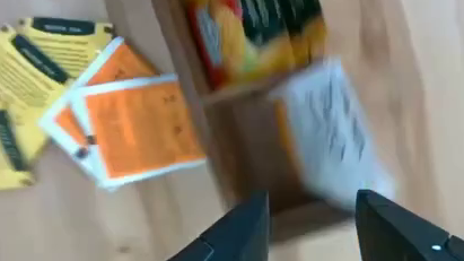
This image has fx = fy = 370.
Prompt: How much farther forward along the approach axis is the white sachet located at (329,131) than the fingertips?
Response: About 70 mm along the axis.

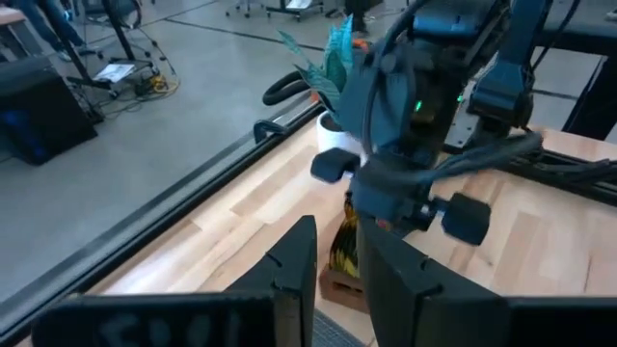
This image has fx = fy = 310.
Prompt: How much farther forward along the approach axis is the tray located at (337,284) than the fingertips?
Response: About 215 mm along the axis.

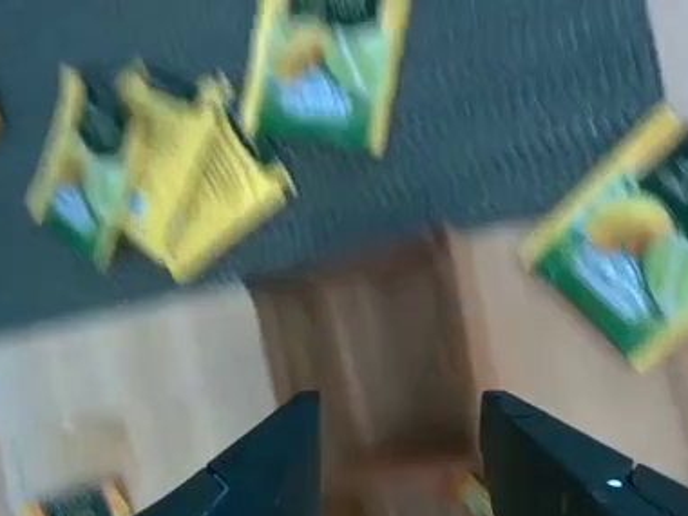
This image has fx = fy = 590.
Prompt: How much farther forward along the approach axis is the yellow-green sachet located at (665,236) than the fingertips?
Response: About 123 mm along the axis.

